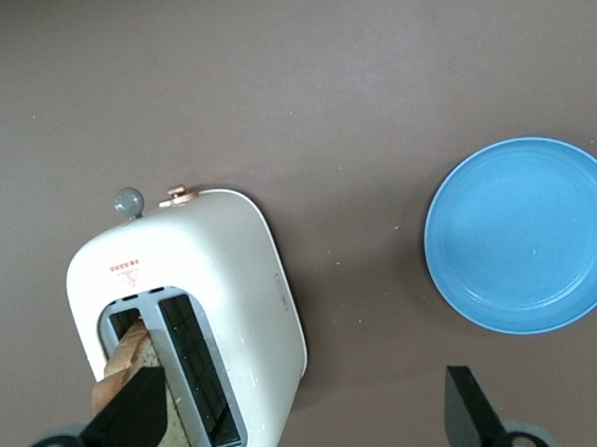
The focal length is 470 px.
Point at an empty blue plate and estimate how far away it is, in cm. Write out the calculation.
Location: (528, 235)
Edge pixels: (527, 138), (527, 334)
Span in the image = 334 - 138 = 196 px
Physical span ~ 19.8 cm
Distance from the camera = focal length * physical span / span in the image = 470 * 19.8 / 196 = 47.5 cm
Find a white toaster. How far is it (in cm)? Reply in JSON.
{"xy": [217, 279], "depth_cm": 35.1}
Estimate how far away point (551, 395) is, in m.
0.510
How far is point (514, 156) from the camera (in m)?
0.467
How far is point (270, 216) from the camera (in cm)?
50.4
